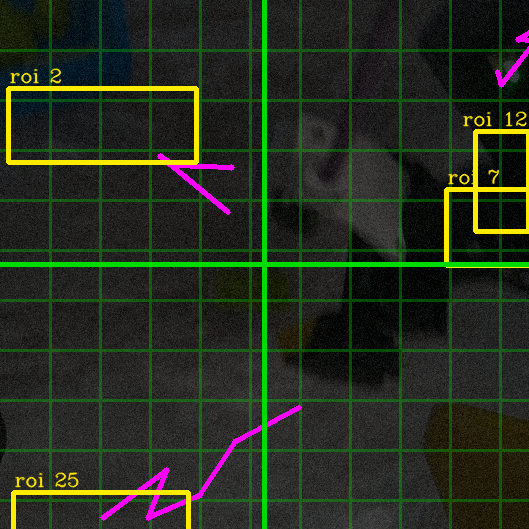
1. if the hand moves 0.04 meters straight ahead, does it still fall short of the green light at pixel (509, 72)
Yep.
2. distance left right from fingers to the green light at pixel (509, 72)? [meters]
Right by 0.094 meters.
